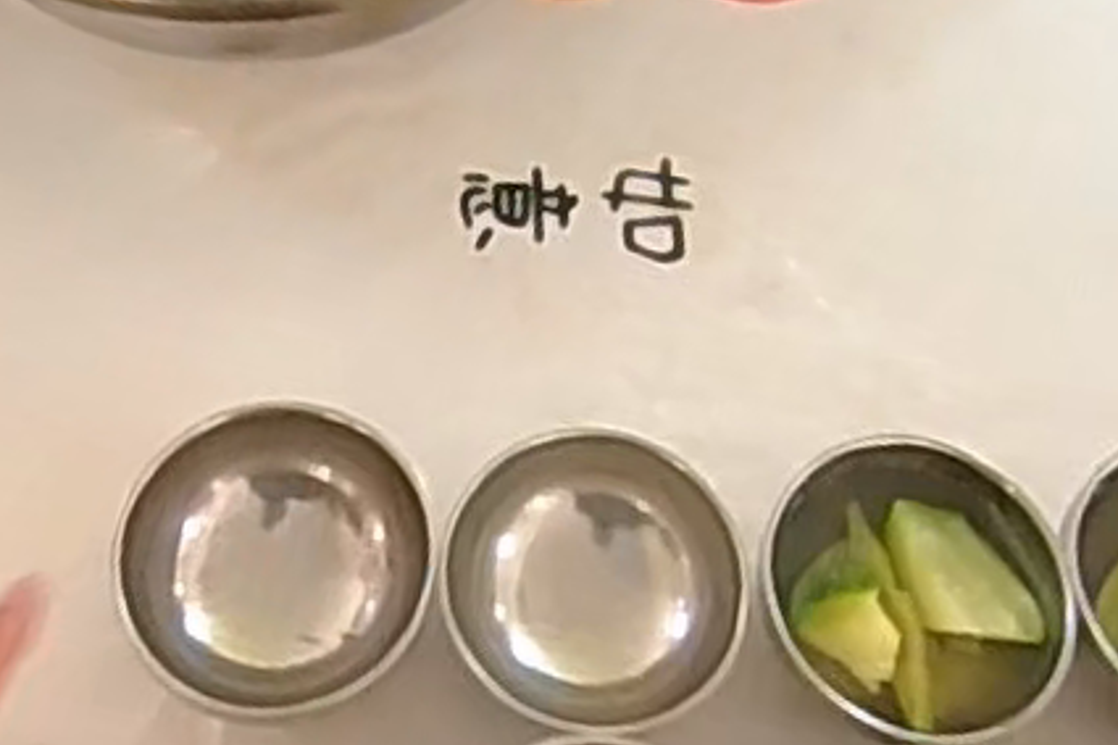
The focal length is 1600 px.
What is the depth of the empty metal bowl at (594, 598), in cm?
57.4
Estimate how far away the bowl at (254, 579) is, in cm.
56.9
